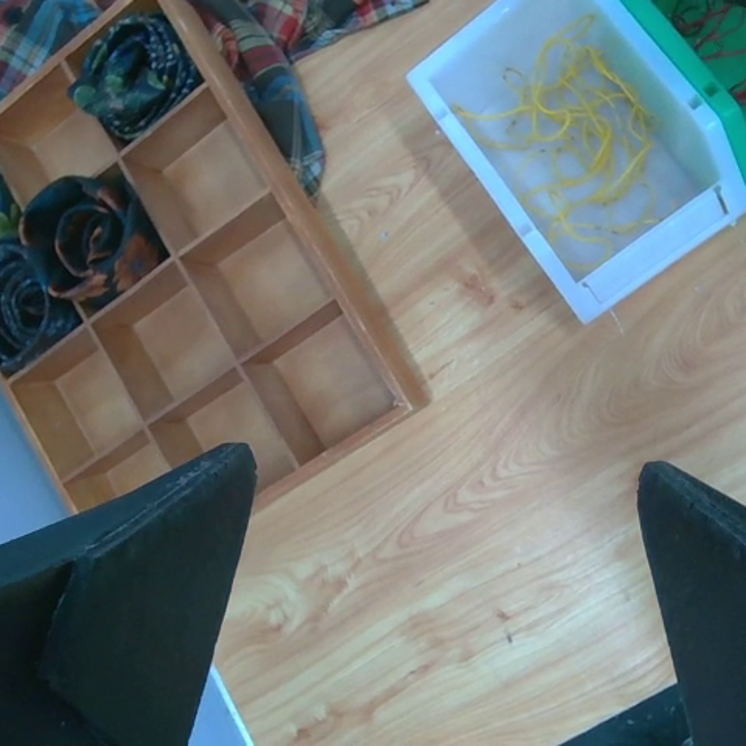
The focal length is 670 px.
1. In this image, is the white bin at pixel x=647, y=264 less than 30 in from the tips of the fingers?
Yes
